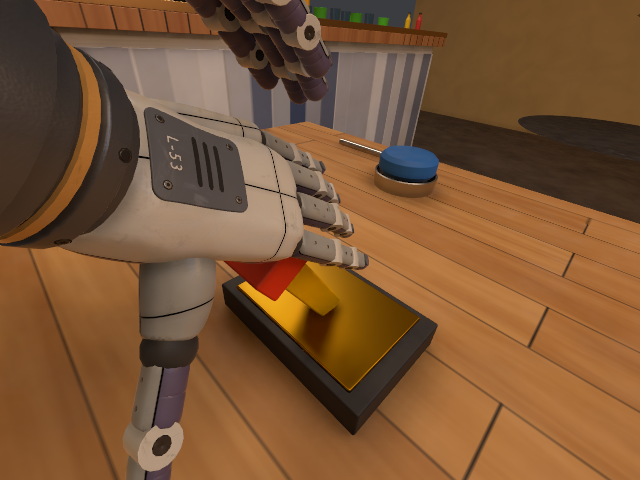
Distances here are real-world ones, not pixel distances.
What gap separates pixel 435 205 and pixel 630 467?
1.322ft

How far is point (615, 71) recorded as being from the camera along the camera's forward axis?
11.916 feet

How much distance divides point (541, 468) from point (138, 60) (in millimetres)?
1410

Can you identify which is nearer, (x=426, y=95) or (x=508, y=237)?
(x=508, y=237)

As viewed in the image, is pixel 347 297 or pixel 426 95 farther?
pixel 426 95

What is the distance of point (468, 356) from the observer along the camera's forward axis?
28.8cm

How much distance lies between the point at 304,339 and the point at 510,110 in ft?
18.081

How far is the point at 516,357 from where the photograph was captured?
29.0 cm

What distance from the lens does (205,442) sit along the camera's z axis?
0.708 ft

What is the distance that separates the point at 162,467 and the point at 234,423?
12.5 cm

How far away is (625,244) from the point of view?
0.476 m

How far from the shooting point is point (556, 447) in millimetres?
226

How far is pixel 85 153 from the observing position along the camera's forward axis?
0.073 m

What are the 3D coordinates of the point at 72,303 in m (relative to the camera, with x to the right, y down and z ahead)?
(-0.257, 0.066, 0.313)

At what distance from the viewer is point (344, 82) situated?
181.7 cm

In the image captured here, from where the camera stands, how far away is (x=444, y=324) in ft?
1.047

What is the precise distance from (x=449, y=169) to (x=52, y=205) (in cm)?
75.6

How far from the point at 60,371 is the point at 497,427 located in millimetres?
359

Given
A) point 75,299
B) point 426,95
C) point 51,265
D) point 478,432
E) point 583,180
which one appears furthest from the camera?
point 426,95

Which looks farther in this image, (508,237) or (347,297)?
(508,237)

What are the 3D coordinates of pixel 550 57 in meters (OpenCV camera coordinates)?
(3.050, -2.415, 3.989)

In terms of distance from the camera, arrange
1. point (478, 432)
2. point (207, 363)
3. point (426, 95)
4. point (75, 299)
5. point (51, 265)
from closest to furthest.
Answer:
1. point (478, 432)
2. point (207, 363)
3. point (75, 299)
4. point (51, 265)
5. point (426, 95)

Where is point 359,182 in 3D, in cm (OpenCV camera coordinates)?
(8.1, -11.8, 61.7)
